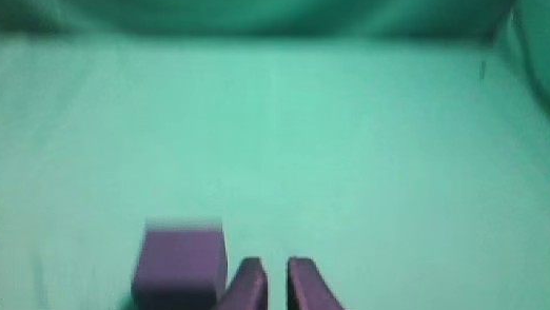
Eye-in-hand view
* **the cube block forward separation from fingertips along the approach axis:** 17.1 centimetres
